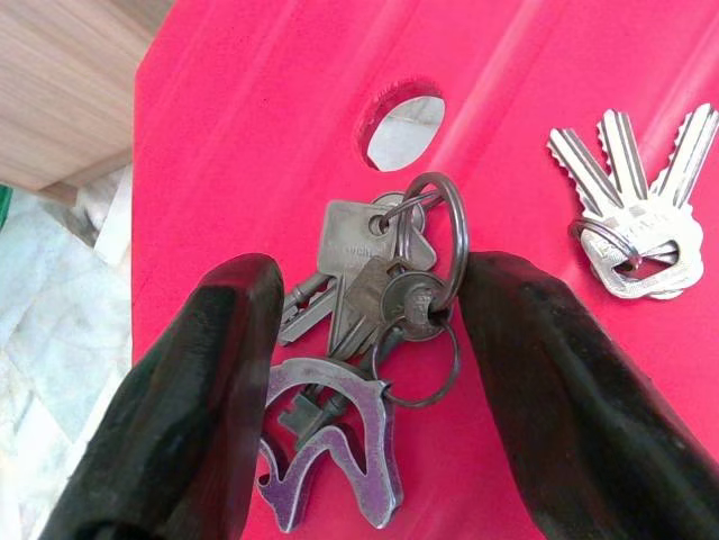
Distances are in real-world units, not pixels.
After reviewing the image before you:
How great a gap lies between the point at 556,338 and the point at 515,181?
0.060 m

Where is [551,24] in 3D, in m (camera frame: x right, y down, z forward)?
(0.051, -0.064, 0.121)

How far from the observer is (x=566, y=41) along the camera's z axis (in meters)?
0.118

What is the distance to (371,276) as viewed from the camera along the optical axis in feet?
0.377

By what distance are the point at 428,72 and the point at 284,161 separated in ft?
0.181

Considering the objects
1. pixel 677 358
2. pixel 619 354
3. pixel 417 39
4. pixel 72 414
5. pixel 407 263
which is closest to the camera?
pixel 619 354

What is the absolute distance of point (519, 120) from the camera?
4.65 inches

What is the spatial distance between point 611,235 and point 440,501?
67 millimetres

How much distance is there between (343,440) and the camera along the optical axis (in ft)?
0.349

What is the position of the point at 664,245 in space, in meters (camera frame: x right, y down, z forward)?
(0.062, -0.004, 0.092)

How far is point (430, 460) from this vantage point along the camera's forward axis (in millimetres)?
103

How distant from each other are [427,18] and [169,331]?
0.410 feet

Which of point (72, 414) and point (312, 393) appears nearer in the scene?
point (312, 393)

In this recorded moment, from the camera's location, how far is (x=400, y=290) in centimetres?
10.6

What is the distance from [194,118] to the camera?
0.603 ft

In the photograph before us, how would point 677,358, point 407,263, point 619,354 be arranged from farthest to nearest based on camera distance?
point 407,263 → point 677,358 → point 619,354

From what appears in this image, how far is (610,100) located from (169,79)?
0.581 feet

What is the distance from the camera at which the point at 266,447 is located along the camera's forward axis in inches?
4.73

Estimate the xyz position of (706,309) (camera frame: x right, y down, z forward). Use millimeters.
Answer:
(69, 9, 90)

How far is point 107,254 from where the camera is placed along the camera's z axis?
36.94 inches

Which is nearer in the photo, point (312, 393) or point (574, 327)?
point (574, 327)

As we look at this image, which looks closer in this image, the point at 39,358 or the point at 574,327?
the point at 574,327

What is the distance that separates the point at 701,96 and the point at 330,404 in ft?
0.365
